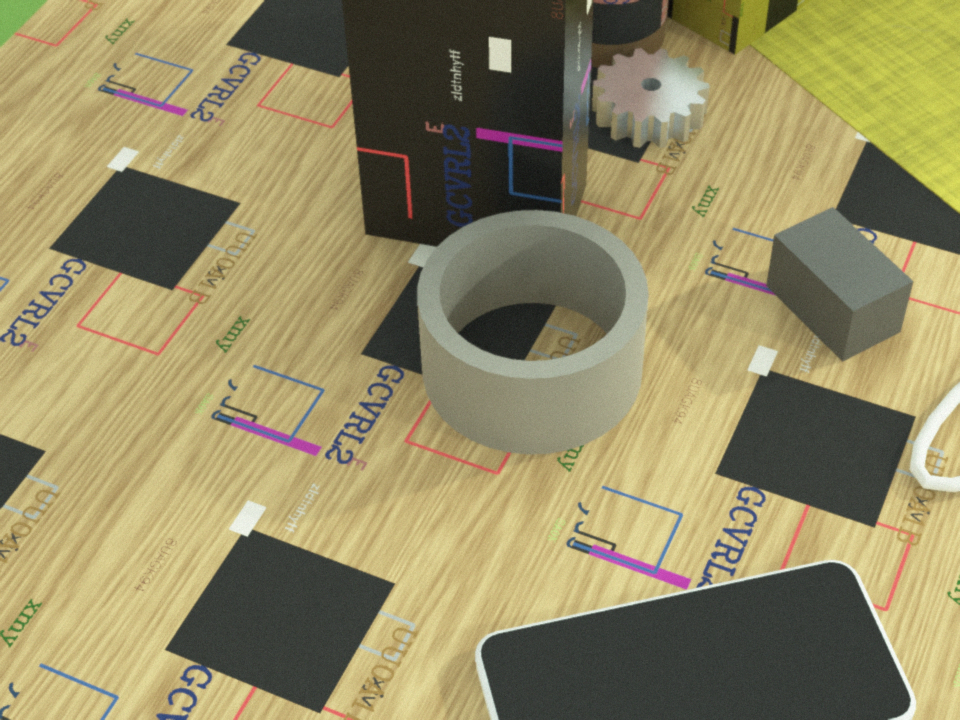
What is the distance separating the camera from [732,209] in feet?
2.58

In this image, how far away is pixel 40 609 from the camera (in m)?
0.65

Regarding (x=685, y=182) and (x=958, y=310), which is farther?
(x=685, y=182)

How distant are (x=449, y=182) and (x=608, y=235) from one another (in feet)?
0.26

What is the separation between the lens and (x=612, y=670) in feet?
2.02

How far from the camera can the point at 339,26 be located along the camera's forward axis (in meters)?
0.88

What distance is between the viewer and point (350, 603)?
648mm

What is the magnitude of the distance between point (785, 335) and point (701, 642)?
0.547 ft

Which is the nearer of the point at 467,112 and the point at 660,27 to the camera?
the point at 467,112

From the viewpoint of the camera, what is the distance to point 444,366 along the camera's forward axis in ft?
2.22

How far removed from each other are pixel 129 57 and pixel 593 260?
29.7 centimetres

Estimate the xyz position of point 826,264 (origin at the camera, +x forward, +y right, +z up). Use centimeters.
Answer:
(71.7, 14.7, 4.0)

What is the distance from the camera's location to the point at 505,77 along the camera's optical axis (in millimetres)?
687

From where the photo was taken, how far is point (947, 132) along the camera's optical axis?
0.82 metres

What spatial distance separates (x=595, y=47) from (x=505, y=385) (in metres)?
0.25

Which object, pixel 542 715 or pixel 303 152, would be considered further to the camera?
pixel 303 152

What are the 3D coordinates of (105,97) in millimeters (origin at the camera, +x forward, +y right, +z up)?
(847, -188, 132)
